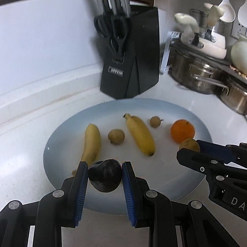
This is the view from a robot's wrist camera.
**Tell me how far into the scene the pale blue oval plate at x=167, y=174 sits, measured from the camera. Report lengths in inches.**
8.6 inches.

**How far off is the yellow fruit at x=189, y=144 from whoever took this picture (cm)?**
15.8 centimeters.

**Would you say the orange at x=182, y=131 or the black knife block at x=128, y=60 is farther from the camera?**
The black knife block.

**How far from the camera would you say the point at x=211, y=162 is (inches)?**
4.6 inches.

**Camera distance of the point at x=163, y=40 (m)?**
0.509 meters.

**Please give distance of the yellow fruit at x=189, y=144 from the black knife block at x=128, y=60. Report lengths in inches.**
8.7 inches.

